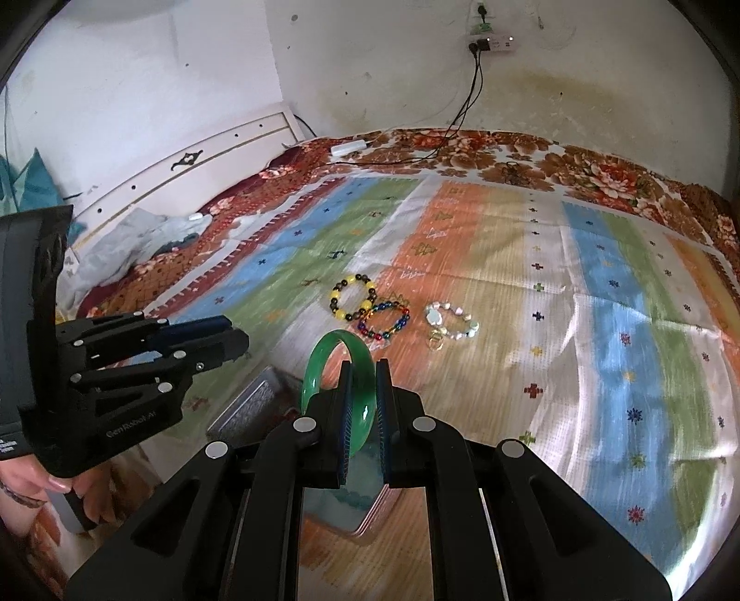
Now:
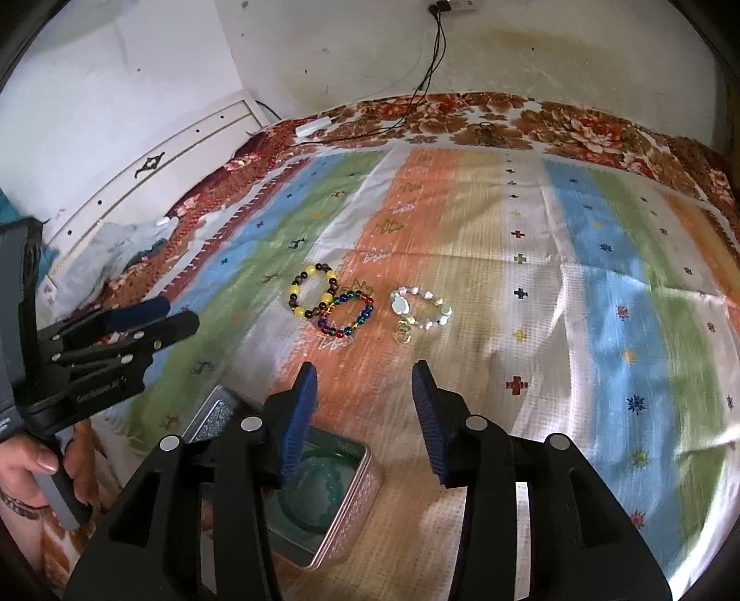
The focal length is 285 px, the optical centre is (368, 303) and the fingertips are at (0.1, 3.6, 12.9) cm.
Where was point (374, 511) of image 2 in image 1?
[404, 496]
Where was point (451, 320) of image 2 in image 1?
[477, 334]
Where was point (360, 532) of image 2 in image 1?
[390, 514]
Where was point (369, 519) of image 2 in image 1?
[399, 503]
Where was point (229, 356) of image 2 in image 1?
[268, 347]
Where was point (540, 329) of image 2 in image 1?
[554, 347]
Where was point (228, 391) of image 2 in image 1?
[275, 373]
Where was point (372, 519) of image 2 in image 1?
[402, 503]
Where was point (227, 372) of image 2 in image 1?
[265, 361]
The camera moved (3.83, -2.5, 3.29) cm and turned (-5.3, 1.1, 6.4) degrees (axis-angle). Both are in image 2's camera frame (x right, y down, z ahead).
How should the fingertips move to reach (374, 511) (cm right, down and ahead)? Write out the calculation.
In image 1: (404, 496)
Lens distortion: too large to triangulate
Depth ≈ 17.2 cm
Right of the camera ≈ 0.4 cm
Down from the camera ≈ 15.7 cm
From the fingertips = (right, down, depth) - fingertips = (0.4, 15.7, 17.2) - (0.1, 3.6, 12.9) = (0.3, 12.1, 4.3) cm
Is that point where the fingertips would close? no
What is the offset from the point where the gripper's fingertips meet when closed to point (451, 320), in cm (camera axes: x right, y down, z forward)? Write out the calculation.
In image 1: (477, 334)
Lens distortion: small
With the camera's turn undone = (477, 334) rotated by (5.3, -1.1, -6.4) degrees = (472, 296)
Disparity in y = 296 - 320 = -24 px
Pixels from centre = 296 - 303 = -7 px
Depth = (focal length × move down - pixels from centre × move ahead) / disparity = (285 × (-2.5) - (-7) × 3.29) / (-24) = (-712.5 - (-23.03)) / (-24) = -689.47 / (-24) = 28.7 cm
Right of the camera ≈ 8.5 cm
Down from the camera ≈ 1.8 cm
From the fingertips = (right, down, depth) - fingertips = (8.5, 1.8, 28.7) - (0.1, 3.6, 12.9) = (8.4, -1.8, 15.8) cm
Is that point where the fingertips would close? no
